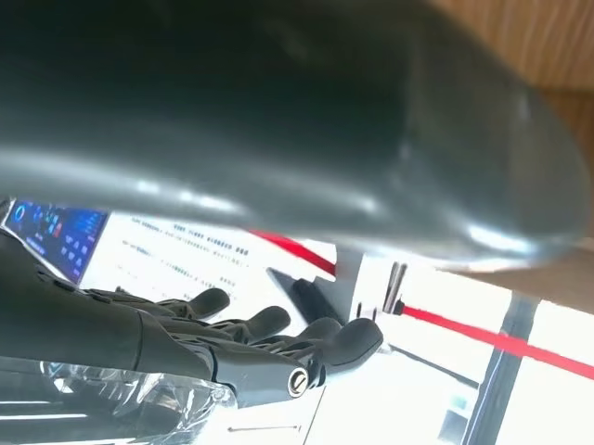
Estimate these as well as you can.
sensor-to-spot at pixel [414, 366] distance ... 3.31 m.
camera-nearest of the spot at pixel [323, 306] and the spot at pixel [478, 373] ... The spot at pixel [323, 306].
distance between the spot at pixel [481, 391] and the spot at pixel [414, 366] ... 0.51 m.
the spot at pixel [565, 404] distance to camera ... 2.76 m.
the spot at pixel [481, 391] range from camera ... 3.00 m.
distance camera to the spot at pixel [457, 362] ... 3.16 m.
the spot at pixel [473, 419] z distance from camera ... 2.97 m.
